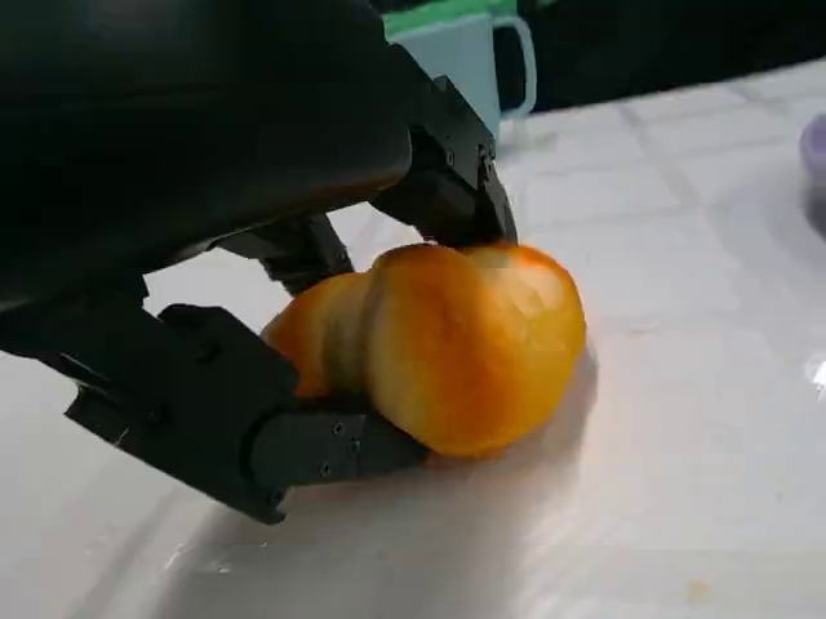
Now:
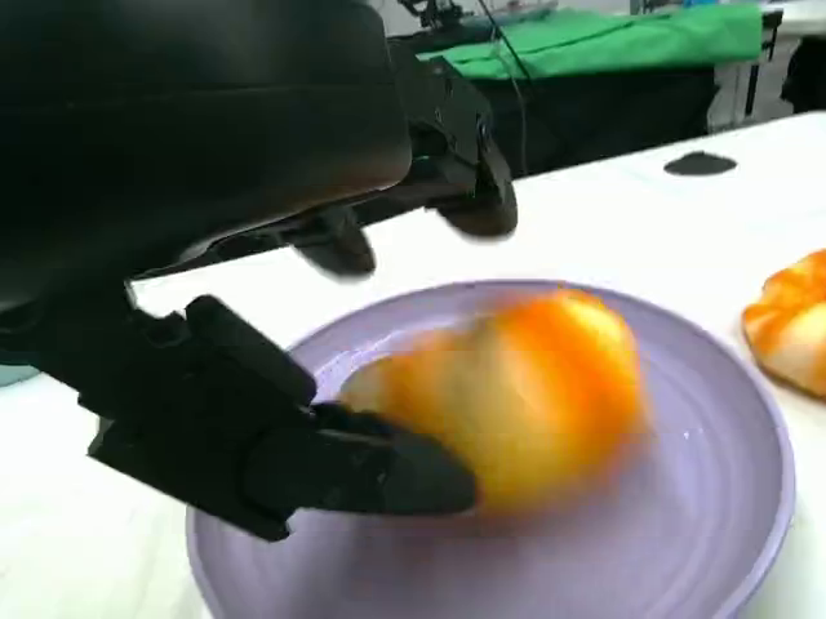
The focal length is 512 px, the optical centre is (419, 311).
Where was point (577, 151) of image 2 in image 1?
out of view
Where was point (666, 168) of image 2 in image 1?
out of view
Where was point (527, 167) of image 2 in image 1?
out of view
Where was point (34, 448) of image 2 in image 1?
[531, 211]
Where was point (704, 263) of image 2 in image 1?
out of view
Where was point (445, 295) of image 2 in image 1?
out of view
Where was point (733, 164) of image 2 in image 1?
out of view
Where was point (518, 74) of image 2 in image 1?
out of view
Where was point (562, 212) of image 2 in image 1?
out of view
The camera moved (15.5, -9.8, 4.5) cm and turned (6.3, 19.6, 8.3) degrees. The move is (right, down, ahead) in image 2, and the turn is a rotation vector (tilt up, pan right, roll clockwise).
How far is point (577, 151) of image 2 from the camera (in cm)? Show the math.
Same point in image 1: out of view, so can't triangulate
Estimated depth ≈ 72.1 cm
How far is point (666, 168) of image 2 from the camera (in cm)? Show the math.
Same point in image 1: out of view, so can't triangulate
Estimated depth ≈ 48.3 cm
